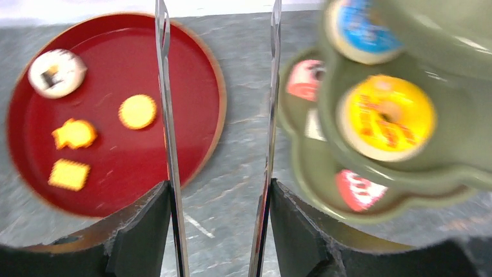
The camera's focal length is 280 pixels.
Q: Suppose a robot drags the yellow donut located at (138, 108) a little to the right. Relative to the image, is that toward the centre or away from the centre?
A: toward the centre
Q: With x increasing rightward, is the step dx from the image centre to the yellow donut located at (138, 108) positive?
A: no
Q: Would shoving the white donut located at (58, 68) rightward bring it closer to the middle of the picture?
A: yes
